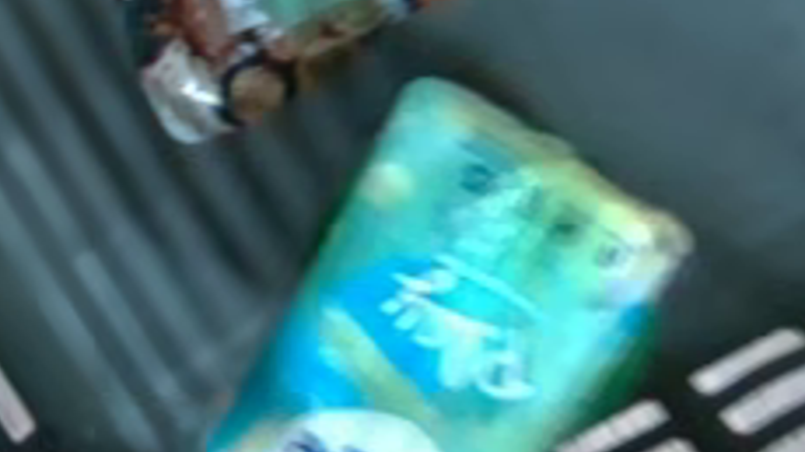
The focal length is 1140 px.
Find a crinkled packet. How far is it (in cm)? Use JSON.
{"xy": [470, 313], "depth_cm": 18.3}
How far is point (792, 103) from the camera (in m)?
0.280
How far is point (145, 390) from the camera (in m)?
0.307
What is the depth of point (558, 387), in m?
0.185
